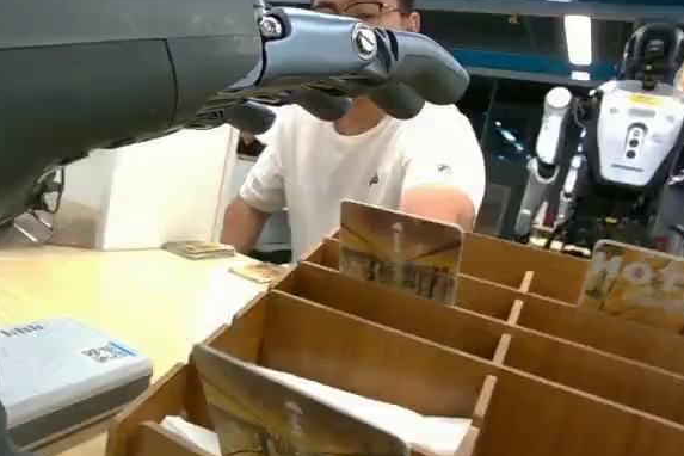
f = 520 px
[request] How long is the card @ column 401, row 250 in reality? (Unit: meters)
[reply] 0.051 m
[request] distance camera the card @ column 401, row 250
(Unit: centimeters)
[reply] 21.7 cm
